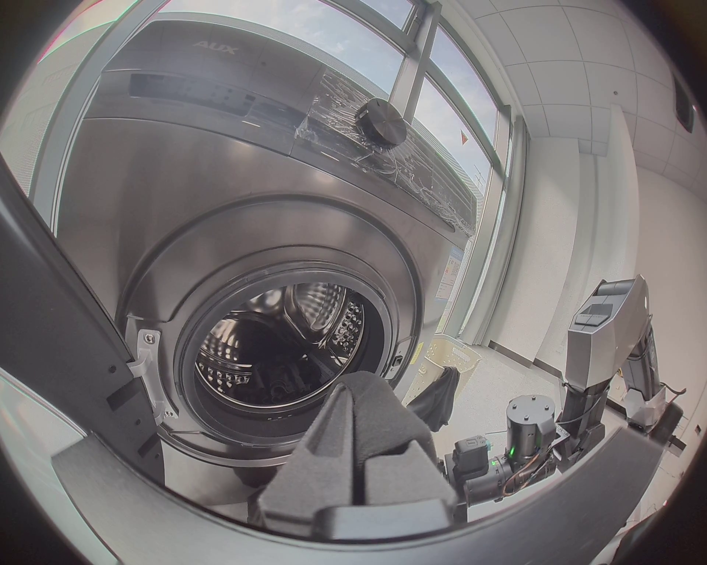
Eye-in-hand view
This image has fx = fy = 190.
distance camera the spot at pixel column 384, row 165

~19.1 cm

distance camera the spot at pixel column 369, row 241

~23.4 cm

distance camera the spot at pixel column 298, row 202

~17.1 cm

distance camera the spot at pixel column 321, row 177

~16.6 cm

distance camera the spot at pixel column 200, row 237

~13.4 cm

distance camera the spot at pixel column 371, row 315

~30.8 cm

